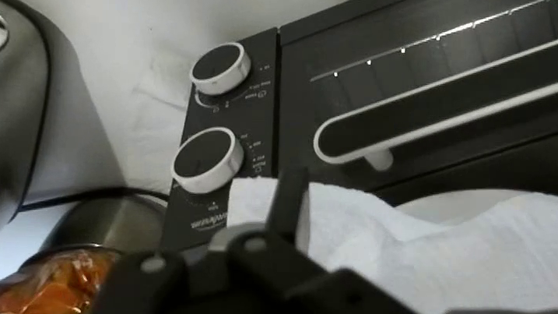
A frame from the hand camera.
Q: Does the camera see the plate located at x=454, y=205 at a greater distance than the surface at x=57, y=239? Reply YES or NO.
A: NO.
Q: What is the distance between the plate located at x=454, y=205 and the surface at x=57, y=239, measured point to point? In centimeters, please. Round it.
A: Close to 40 cm.
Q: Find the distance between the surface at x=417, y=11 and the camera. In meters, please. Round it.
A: Somewhere near 0.38 m.
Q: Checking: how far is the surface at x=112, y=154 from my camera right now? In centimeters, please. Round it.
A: About 55 cm.
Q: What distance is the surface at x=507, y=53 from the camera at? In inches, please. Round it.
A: 13 in or so.
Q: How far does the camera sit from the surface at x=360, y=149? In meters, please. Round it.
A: The camera is 0.26 m from the surface at x=360, y=149.
